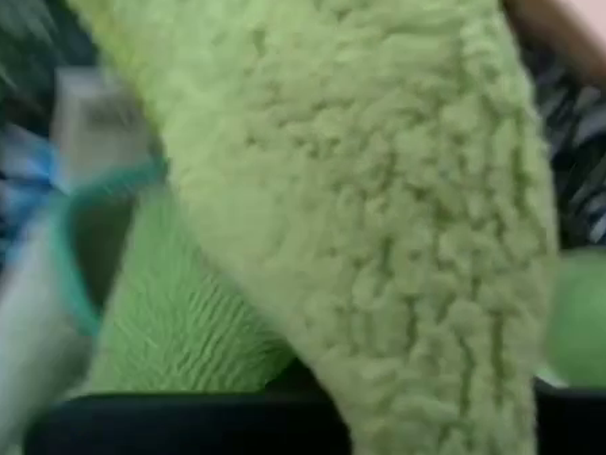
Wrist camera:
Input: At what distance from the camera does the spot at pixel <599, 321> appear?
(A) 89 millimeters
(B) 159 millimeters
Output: B
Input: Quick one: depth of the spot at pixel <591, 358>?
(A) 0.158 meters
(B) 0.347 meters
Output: A
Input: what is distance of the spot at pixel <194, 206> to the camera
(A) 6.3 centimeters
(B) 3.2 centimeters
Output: A
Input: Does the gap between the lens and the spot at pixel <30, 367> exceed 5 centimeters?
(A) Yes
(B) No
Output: A
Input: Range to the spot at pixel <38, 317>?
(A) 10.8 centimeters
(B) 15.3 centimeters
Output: A
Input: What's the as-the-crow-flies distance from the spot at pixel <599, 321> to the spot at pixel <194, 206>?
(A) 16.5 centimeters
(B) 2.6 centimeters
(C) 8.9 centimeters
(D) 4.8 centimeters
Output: A
